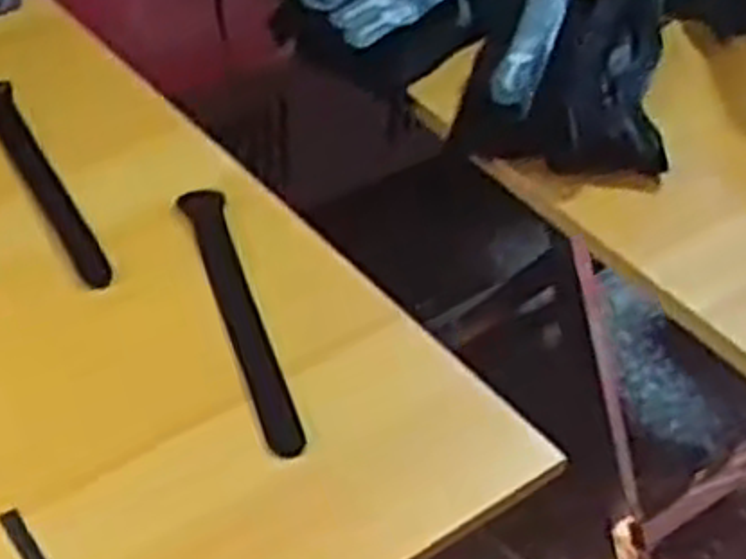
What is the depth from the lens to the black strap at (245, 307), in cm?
62.2
